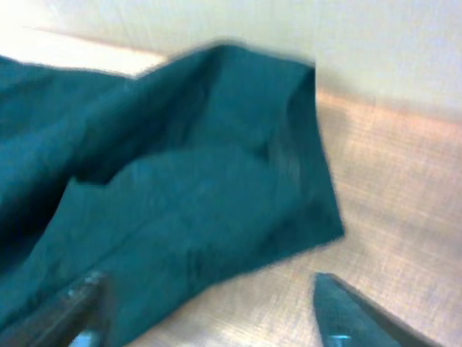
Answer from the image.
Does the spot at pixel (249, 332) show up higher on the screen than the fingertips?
no

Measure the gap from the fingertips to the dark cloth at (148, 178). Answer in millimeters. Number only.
104

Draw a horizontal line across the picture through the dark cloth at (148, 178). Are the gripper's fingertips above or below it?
below

